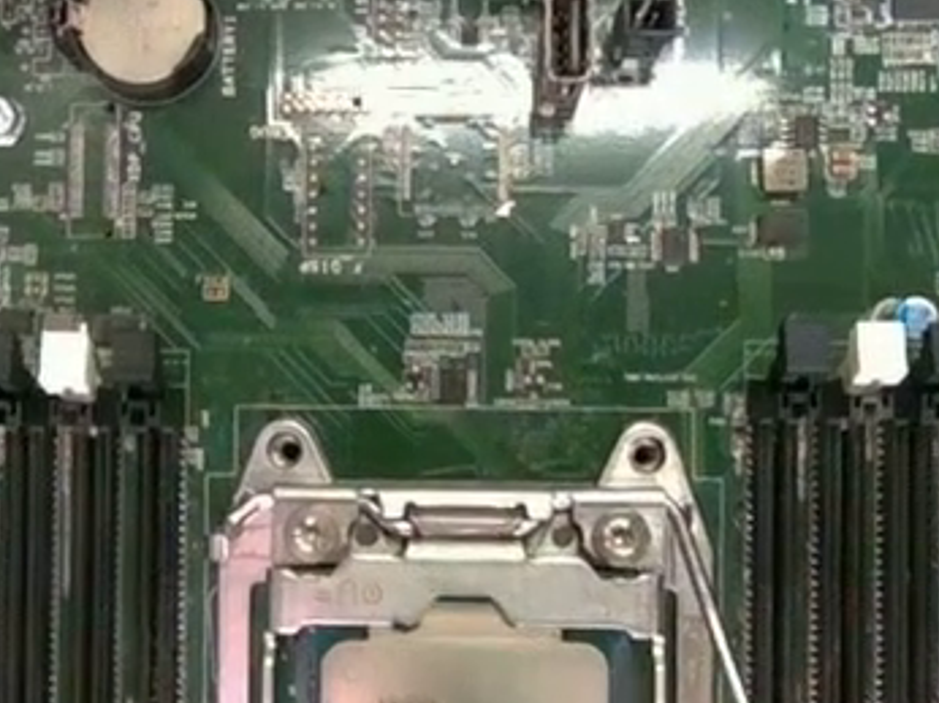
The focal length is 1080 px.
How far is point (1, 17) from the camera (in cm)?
17.1
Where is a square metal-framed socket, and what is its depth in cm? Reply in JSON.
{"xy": [468, 650], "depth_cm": 15.9}
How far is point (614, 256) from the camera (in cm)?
16.8
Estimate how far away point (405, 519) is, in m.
0.161
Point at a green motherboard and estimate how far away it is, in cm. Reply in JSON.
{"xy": [538, 156], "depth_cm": 16.9}
